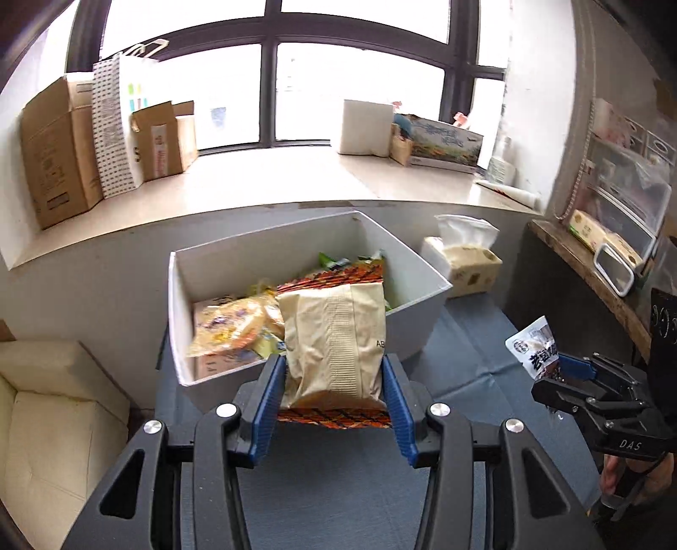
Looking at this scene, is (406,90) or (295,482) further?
(406,90)

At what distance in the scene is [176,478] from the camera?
56 mm

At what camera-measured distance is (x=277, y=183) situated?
470mm

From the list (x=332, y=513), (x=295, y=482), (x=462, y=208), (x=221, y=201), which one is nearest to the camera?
(x=332, y=513)

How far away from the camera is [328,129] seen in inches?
32.41

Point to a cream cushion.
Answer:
[55, 423]

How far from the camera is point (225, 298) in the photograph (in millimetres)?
346

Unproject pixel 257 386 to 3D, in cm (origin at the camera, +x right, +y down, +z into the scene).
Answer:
(-3.0, 3.6, 9.3)

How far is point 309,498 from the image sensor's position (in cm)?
20.0

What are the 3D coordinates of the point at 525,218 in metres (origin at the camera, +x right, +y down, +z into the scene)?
(0.515, -0.201, 0.540)

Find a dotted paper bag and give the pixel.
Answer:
[112,126]

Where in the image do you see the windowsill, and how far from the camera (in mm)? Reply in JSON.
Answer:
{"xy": [262, 178], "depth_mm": 491}

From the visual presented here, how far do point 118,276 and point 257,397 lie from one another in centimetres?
48.6

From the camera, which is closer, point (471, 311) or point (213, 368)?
point (213, 368)

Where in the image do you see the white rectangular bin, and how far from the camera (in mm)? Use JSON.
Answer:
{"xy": [418, 321], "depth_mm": 280}

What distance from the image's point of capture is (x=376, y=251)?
0.386 m

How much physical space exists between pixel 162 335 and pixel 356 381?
0.559m

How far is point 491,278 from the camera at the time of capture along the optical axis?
0.434 m

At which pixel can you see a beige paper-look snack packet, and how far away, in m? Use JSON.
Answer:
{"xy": [334, 334], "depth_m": 0.117}

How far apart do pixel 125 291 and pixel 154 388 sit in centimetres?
38.9

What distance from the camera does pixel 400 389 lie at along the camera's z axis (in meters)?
0.090

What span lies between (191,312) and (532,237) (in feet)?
2.797
